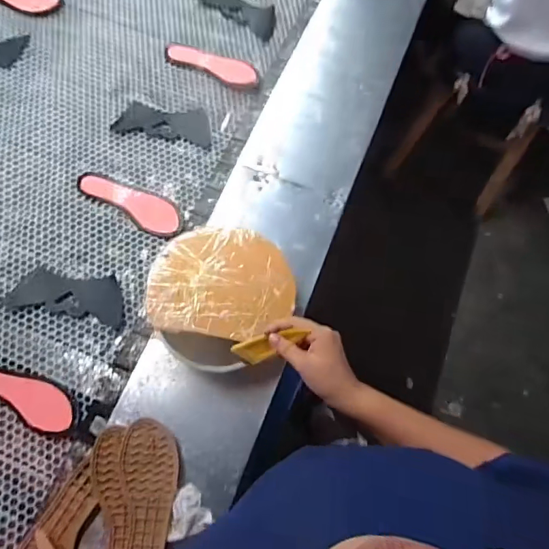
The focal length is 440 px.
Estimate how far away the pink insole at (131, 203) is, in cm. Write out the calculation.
Endpoints: (78, 179), (181, 227)
Actual size ≈ 23.0 cm
Size in the image = √((181 − 78)² + (227 − 179)²) = 114 px
Distance = focal length × actual size ÷ size in the image = 440 × 23.0 ÷ 114 = 88.8 cm
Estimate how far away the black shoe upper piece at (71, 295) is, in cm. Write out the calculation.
Endpoints: (4, 297), (124, 320)
Actual size ≈ 22.8 cm
Size in the image = √((124 − 4)² + (320 − 297)²) = 122 px
Distance = focal length × actual size ÷ size in the image = 440 × 22.8 ÷ 122 = 82.2 cm
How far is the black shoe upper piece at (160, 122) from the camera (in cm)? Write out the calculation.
Endpoints: (111, 125), (212, 143)
Actual size ≈ 22.4 cm
Size in the image = √((212 − 111)² + (143 − 125)²) = 103 px
Distance = focal length × actual size ÷ size in the image = 440 × 22.4 ÷ 103 = 95.7 cm
